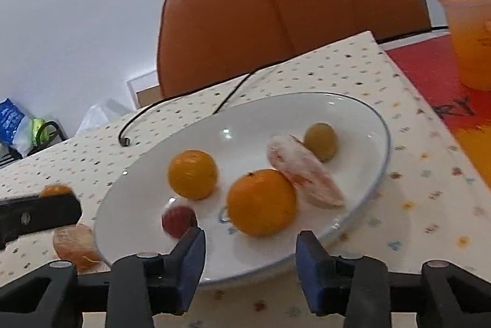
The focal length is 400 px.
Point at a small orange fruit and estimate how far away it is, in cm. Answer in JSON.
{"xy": [262, 200], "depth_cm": 23.1}
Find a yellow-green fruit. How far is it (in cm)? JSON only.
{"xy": [322, 139], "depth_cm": 28.3}
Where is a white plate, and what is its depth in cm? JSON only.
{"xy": [235, 134], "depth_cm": 34.1}
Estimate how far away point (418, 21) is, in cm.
63.0
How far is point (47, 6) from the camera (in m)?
1.657
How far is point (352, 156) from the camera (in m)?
0.262
